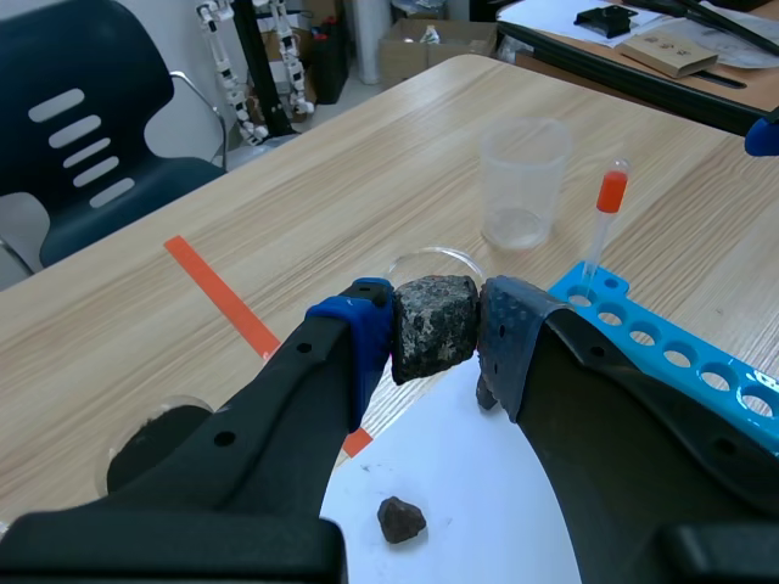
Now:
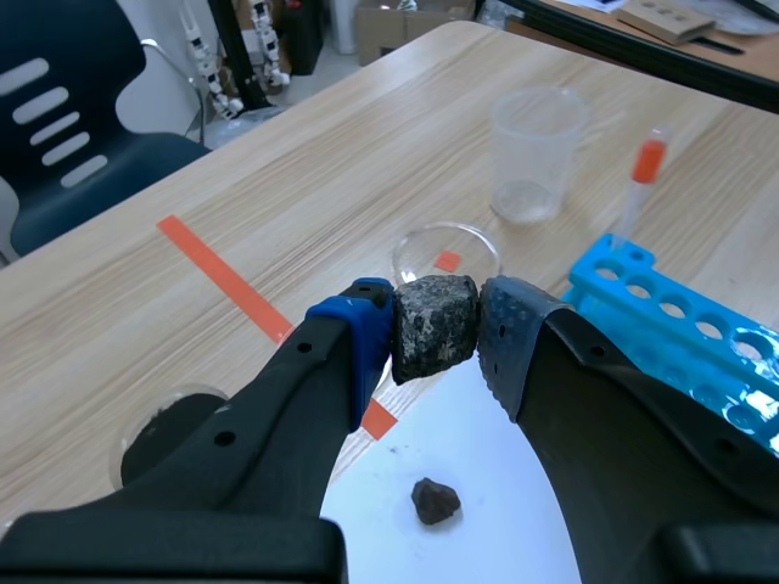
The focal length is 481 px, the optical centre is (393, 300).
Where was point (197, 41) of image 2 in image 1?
[227, 72]
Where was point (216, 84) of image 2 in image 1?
[243, 112]
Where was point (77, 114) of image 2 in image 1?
[108, 140]
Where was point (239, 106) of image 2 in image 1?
[264, 133]
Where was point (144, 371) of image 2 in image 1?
[138, 383]
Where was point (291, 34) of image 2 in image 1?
[317, 65]
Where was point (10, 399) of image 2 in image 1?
[13, 405]
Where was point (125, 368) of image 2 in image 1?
[121, 379]
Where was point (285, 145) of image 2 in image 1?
[290, 171]
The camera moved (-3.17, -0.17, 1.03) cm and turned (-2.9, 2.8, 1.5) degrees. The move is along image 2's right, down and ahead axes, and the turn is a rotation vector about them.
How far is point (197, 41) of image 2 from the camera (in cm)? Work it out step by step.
In image 1: (227, 72)
Lens distortion: small
Without the rotation = (227, 72) rotated by (2.9, -2.8, -1.5) degrees = (189, 42)
Shift in x = 189 - 197 = -8 px, too small to triangulate
Depth: about 162.0 cm
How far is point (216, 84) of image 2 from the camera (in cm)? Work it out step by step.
In image 1: (243, 112)
Lens distortion: small
Without the rotation = (243, 112) rotated by (2.9, -2.8, -1.5) degrees = (208, 84)
Shift in x = 208 - 216 = -8 px, too small to triangulate
Depth: about 171.5 cm
